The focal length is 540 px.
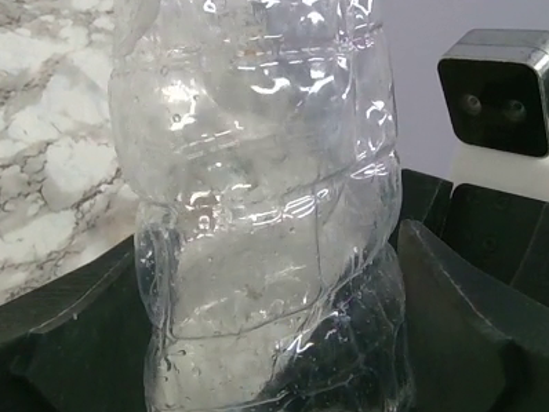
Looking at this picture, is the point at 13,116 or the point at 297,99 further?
the point at 13,116

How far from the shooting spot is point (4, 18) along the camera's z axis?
1.364 feet

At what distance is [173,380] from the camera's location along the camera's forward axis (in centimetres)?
13.4

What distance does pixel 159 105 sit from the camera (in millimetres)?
134

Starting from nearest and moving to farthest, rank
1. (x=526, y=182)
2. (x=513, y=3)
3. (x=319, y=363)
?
(x=319, y=363) < (x=526, y=182) < (x=513, y=3)

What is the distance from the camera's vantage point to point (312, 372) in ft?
0.479

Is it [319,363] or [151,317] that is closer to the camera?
[151,317]

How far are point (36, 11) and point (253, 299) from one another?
401 millimetres

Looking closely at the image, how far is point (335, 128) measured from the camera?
0.147 meters

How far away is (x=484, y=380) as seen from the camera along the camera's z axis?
3.06 inches

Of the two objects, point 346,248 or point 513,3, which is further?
point 513,3

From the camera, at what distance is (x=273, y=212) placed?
5.54 inches

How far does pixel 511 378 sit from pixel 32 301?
2.99 inches

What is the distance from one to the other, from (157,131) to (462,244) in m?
0.114

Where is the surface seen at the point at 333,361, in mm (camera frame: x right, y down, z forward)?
(16, 42, 149)

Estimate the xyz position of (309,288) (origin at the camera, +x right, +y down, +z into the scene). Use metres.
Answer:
(0.010, 0.022, 0.145)

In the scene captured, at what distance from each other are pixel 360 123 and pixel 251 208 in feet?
0.136

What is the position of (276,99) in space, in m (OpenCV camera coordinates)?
(0.001, -0.028, 0.141)

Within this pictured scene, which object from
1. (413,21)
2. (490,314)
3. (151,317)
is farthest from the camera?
(413,21)

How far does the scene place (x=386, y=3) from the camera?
694mm

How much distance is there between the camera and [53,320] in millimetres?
85
